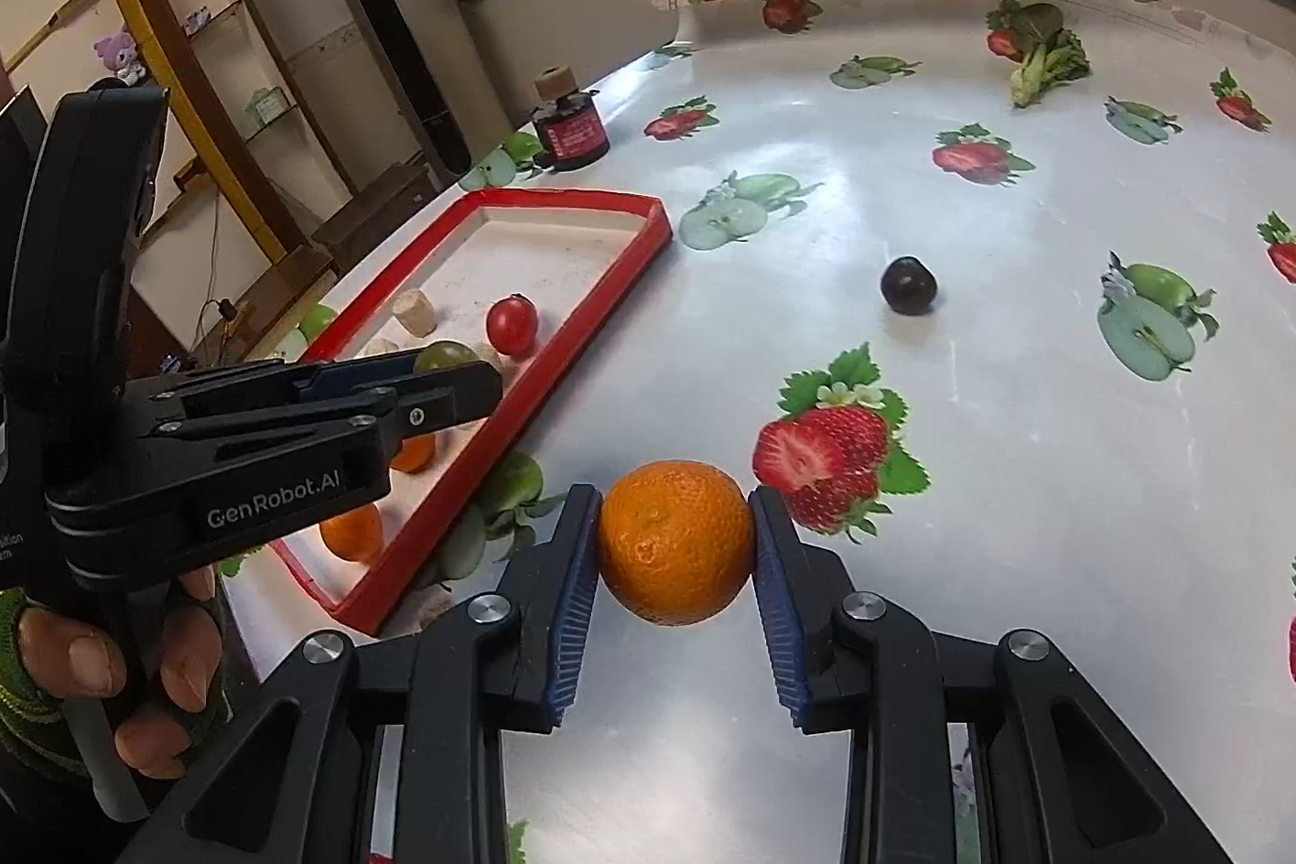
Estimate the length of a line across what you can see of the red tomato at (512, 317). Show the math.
True size ≈ 3.5 cm
Endpoints: (512, 296), (512, 356)
Apparent size = 356 - 296 = 60 px
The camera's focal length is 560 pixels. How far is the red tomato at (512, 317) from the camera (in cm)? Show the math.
Distance from the camera = focal length * true size / apparent size = 560 * 3.5 / 60 = 32.7 cm
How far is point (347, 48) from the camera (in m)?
1.72
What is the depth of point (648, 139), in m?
0.48
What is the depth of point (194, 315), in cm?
155.7
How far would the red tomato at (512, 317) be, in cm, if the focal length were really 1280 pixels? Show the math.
Distance from the camera = focal length * true size / apparent size = 1280 * 3.5 / 60 = 74.7 cm
